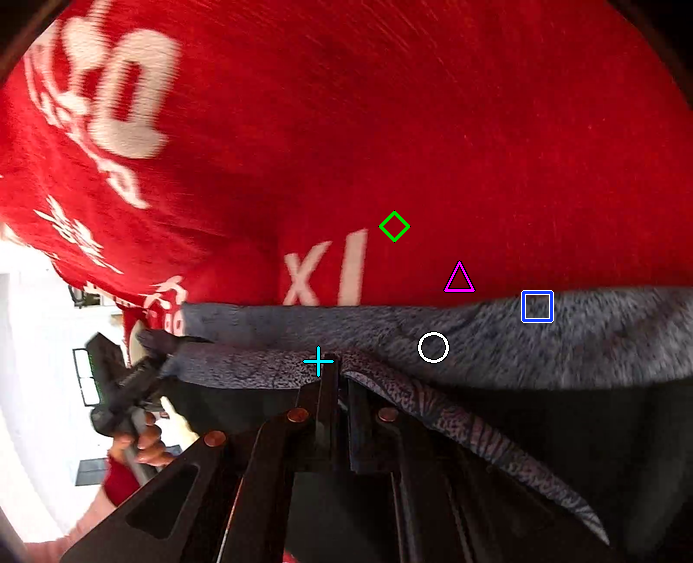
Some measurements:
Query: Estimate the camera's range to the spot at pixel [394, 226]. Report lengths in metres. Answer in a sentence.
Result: From the lens, the spot at pixel [394, 226] is about 0.131 m away.
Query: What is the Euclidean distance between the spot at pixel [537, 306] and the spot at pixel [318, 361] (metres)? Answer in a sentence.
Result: The vector from the spot at pixel [537, 306] to the spot at pixel [318, 361] has a length of 0.104 m.
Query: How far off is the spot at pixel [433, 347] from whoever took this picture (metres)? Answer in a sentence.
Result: Along the camera's viewing axis, the spot at pixel [433, 347] is 0.104 m out.
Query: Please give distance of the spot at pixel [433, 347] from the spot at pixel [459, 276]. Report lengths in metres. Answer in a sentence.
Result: In the real scene, the spot at pixel [433, 347] and the spot at pixel [459, 276] are separated by 0.032 m, point to point.
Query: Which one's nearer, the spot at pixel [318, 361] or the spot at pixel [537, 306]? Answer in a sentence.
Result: Between the spot at pixel [318, 361] and the spot at pixel [537, 306], the one that comes first in depth is the spot at pixel [537, 306].
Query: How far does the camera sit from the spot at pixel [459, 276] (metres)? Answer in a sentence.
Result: The range from the camera to the spot at pixel [459, 276] is 0.106 m.
